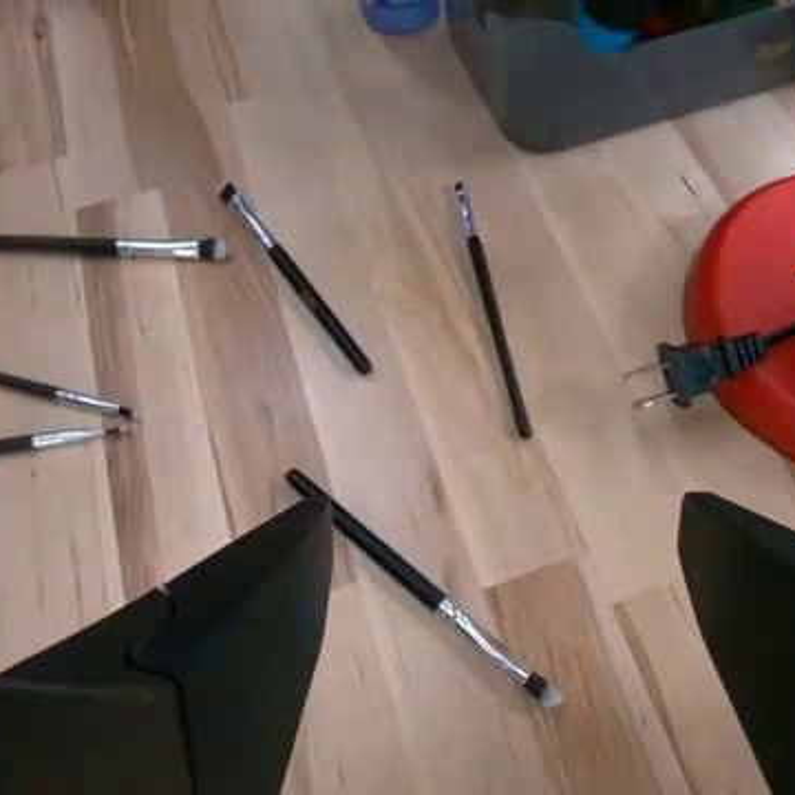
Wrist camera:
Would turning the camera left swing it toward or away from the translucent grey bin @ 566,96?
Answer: Away from.
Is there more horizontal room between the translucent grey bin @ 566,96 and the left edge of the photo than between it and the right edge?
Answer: Yes.
